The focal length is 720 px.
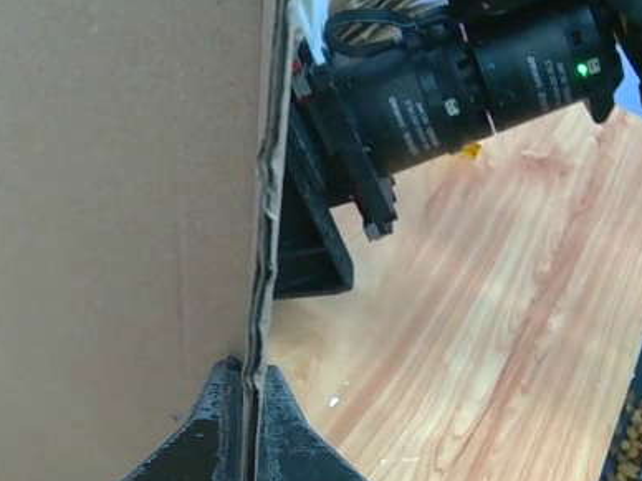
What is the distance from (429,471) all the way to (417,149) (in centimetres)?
16.1

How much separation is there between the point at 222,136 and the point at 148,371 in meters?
0.073

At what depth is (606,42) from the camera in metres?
0.302

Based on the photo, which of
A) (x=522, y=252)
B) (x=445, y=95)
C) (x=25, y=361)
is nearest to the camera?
(x=25, y=361)

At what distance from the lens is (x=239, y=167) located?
123 mm

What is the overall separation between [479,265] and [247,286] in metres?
0.373

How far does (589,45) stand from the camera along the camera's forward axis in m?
0.301

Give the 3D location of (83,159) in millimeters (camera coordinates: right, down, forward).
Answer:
(-50, -17, 149)

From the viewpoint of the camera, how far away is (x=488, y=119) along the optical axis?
1.058 feet

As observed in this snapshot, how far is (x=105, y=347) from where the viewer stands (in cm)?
17.8

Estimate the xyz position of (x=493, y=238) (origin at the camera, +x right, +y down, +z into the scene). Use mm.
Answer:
(119, 0, 513)

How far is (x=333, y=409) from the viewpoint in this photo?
1.218ft

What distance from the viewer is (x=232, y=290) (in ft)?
0.453

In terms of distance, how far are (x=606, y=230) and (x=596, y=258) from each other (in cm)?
3.9

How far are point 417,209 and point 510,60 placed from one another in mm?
219

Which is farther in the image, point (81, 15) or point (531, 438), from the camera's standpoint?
point (531, 438)

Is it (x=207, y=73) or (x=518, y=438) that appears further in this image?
(x=518, y=438)

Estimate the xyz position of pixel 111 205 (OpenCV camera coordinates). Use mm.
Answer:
(-45, -7, 150)

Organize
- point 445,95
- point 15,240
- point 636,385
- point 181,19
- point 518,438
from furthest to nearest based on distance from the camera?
1. point 636,385
2. point 518,438
3. point 445,95
4. point 15,240
5. point 181,19

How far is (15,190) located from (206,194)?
6.6 cm

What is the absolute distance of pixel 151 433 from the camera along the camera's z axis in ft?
0.593

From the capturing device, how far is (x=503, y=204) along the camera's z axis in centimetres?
54.8

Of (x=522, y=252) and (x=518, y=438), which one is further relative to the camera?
(x=522, y=252)
